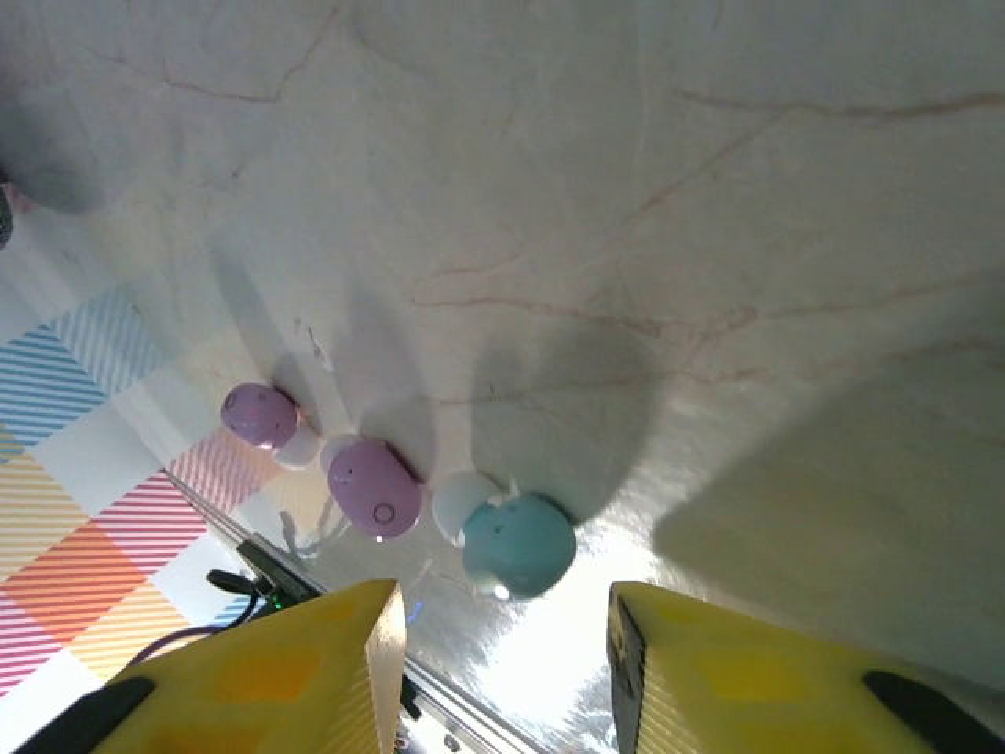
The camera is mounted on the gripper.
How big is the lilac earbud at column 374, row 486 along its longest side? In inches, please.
Looks like 0.9in.

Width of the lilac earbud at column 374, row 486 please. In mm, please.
Around 15mm across.

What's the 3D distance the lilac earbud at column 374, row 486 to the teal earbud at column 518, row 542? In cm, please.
It's about 4.2cm.

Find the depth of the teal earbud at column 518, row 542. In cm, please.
The teal earbud at column 518, row 542 sits about 9.1cm away.

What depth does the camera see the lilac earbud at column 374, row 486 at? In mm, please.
About 123mm from the camera.

